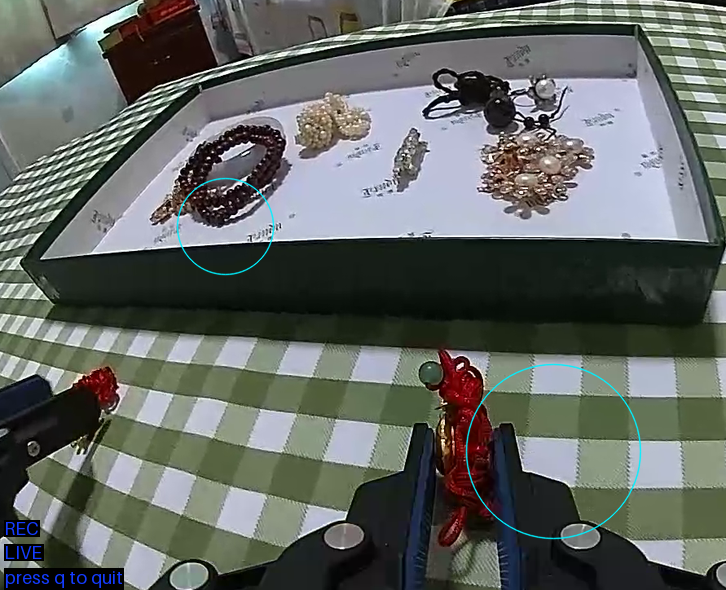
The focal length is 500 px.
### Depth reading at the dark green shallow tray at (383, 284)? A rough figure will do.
Approximately 161 mm.

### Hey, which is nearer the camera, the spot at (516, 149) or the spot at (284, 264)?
The spot at (284, 264).

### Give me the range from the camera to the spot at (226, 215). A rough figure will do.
Approximately 255 mm.

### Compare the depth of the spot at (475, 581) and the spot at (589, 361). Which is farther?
The spot at (589, 361).

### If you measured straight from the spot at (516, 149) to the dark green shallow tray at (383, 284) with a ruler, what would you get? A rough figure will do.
Approximately 97 mm.

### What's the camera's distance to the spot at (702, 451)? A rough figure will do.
Approximately 105 mm.

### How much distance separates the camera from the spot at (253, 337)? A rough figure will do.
Approximately 188 mm.

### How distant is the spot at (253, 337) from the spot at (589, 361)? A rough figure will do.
Approximately 120 mm.

